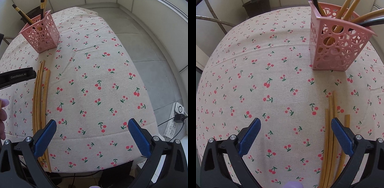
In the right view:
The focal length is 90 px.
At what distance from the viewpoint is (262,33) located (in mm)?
192

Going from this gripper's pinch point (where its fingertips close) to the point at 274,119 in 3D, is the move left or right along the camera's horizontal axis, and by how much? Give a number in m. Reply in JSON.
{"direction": "left", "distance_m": 0.033}

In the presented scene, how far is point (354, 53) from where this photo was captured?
0.092 meters

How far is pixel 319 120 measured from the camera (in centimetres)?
12.5

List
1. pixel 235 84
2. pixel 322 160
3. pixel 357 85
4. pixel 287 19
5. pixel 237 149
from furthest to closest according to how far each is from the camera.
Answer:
pixel 287 19 > pixel 235 84 > pixel 357 85 > pixel 322 160 > pixel 237 149

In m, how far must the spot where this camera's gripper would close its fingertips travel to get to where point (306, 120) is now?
0.015

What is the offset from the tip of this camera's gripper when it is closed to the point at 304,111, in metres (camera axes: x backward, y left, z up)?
(-0.002, -0.012, 0.010)

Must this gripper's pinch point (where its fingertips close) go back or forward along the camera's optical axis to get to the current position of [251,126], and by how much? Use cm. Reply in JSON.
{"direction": "back", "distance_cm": 3.7}

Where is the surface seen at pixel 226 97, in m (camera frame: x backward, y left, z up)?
(-0.157, 0.137, -0.007)

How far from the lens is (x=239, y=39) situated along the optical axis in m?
0.207

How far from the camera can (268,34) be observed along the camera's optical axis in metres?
0.188

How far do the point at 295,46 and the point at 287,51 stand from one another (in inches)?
0.86

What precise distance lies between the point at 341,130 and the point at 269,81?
0.133 m

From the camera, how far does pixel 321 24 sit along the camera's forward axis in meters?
0.061

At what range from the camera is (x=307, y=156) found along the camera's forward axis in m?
0.111

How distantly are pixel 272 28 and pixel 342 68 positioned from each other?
0.670 feet

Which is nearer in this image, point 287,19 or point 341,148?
point 341,148

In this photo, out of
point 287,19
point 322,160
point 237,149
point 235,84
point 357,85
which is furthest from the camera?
point 287,19

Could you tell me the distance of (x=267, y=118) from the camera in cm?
13.5

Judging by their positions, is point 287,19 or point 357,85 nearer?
point 357,85

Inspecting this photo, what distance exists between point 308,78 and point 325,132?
0.303ft

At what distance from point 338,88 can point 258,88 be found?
138 mm

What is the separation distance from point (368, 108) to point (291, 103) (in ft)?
0.474

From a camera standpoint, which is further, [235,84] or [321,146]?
[235,84]

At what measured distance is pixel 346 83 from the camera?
135 mm

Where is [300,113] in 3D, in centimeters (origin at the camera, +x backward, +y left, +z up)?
(-13.2, -1.5, -3.0)

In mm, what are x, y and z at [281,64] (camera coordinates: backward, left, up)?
(-161, 16, 56)
